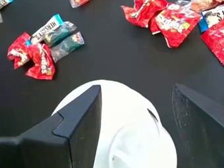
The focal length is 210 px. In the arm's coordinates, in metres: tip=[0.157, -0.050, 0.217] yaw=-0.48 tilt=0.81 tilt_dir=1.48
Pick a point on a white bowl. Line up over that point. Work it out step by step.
White bowl: pixel (126, 135)
Where the gripper would land: (184, 122)
Gap right in the image ≈ -0.089 m
Gap up in the image ≈ -0.016 m
Image right, in the arm's axes = (cos(yaw), sin(yaw)) = (cos(-0.48), sin(-0.48)) = (0.887, -0.462)
Image up, in the arm's axes = (-sin(yaw), cos(yaw)) = (0.462, 0.887)
Move = gap right * image right + gap up * image up = -0.089 * (0.887, -0.462) + (-0.016) * (0.462, 0.887) = (-0.086, 0.027) m
New position = tip + move = (0.157, -0.050) + (-0.086, 0.027) = (0.071, -0.023) m
Length of the move = sqrt((-0.086)^2 + 0.027^2) = 0.090 m
Lined up before the move (within 0.02 m)? 0.090 >= 0.02, so no
